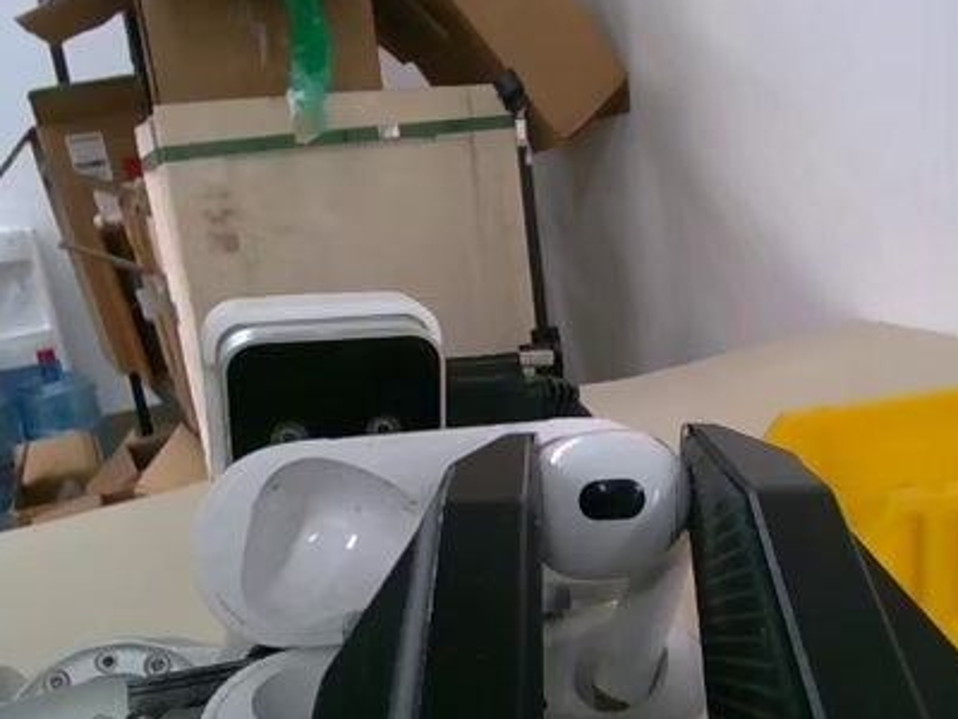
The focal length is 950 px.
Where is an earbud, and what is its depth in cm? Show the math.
Pixel: (607, 509)
Opposite edges: (614, 430), (614, 705)
Size in the image = 705 - 430 = 275 px
Actual size ≈ 2.9 cm
Distance from the camera = focal length × actual size / size in the image = 950 × 2.9 / 275 = 10.0 cm
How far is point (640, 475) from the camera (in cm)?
9.3
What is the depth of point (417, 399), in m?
0.203
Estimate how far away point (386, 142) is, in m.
0.997
